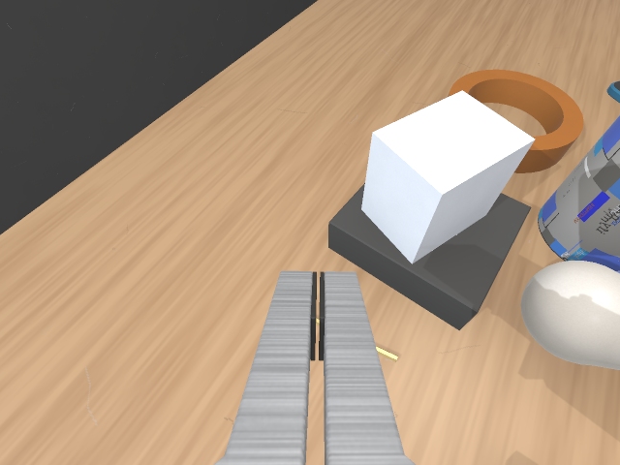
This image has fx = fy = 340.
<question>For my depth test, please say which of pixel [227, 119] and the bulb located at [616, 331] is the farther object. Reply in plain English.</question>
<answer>For pixel [227, 119] versus the bulb located at [616, 331], the deeper object is pixel [227, 119].</answer>
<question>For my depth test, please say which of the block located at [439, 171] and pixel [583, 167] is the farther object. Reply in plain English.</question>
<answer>For the block located at [439, 171] versus pixel [583, 167], the deeper object is pixel [583, 167].</answer>
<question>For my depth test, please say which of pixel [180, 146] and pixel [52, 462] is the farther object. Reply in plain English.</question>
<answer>For pixel [180, 146] versus pixel [52, 462], the deeper object is pixel [180, 146].</answer>
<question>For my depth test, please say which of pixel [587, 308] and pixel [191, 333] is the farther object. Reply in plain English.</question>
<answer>For pixel [587, 308] versus pixel [191, 333], the deeper object is pixel [191, 333].</answer>
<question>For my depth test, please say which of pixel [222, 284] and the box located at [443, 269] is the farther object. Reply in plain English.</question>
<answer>For pixel [222, 284] versus the box located at [443, 269], the deeper object is pixel [222, 284].</answer>
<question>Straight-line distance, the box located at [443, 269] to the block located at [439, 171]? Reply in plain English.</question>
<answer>The straight-line distance between the box located at [443, 269] and the block located at [439, 171] is 62 millimeters.</answer>
